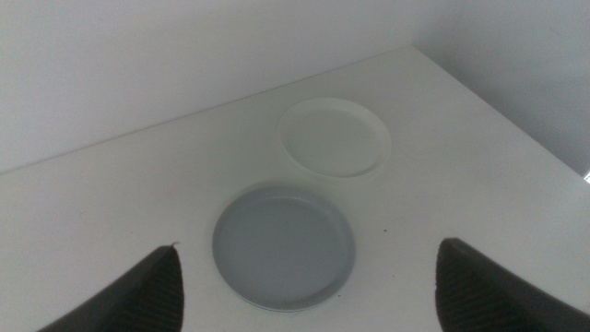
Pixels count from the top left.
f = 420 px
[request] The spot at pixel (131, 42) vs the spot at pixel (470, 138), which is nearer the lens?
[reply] the spot at pixel (131, 42)
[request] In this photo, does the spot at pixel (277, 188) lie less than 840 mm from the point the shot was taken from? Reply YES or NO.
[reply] YES
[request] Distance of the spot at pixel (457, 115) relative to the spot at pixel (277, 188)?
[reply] 376 mm
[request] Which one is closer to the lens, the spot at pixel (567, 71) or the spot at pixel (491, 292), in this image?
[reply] the spot at pixel (491, 292)
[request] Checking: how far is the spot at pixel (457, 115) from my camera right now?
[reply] 757 mm
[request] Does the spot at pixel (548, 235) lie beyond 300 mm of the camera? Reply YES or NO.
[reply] YES
